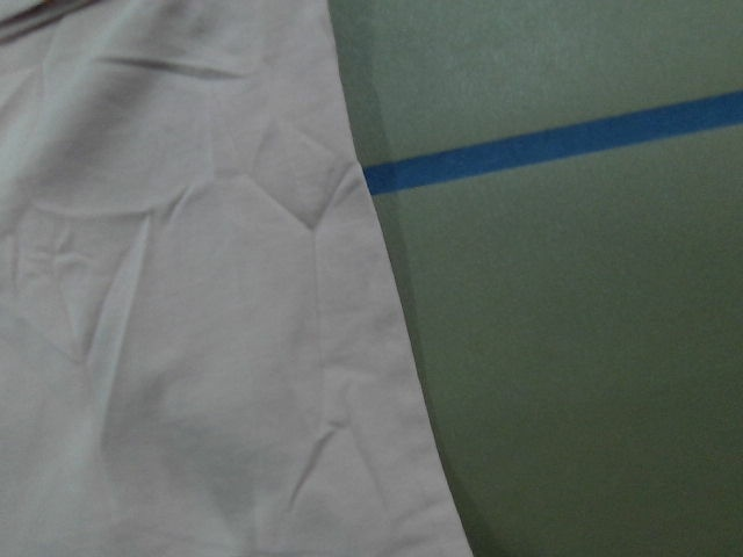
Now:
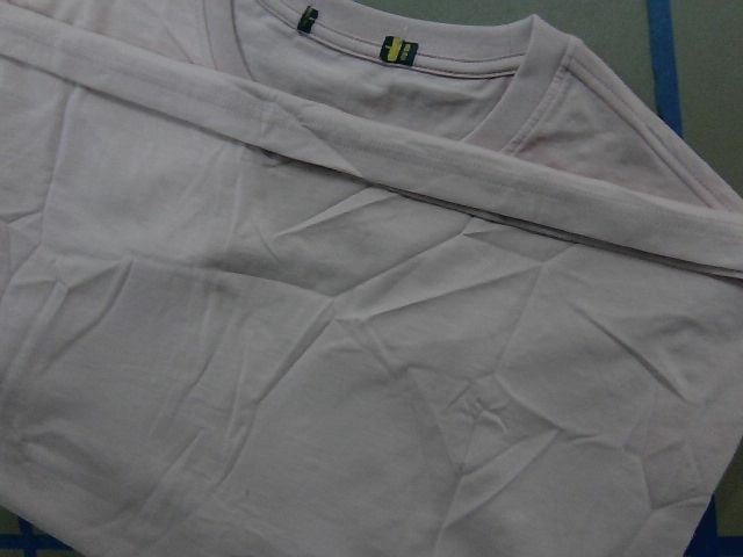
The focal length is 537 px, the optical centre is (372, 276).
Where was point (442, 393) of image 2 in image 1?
out of view
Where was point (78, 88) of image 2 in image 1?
out of view
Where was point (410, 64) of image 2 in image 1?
out of view
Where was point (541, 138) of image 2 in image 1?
out of view
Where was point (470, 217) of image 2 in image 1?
out of view
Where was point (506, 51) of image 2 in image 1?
out of view
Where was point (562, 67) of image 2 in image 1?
out of view
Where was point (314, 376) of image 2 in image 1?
out of view
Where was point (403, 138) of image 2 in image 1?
out of view
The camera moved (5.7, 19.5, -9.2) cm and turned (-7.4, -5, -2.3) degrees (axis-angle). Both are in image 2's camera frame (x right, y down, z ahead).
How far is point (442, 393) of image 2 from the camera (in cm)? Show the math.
Same point in image 1: out of view, so can't triangulate
Depth by eye ~ 27.1 cm
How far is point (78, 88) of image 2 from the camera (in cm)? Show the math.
Same point in image 1: out of view, so can't triangulate
Depth by eye ~ 30.5 cm
